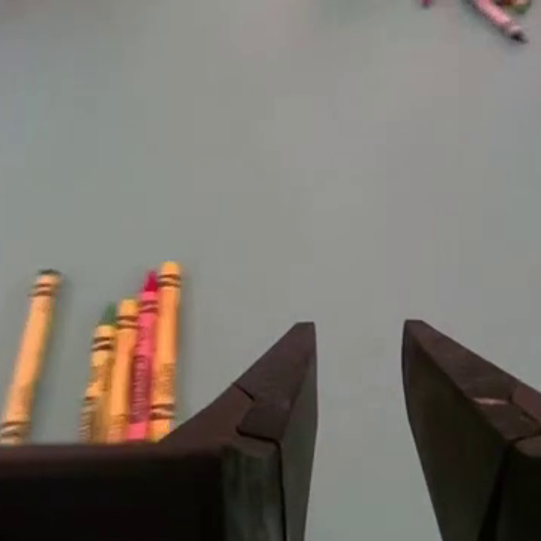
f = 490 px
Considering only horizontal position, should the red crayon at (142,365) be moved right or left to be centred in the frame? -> right
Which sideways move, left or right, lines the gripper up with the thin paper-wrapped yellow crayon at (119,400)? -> left
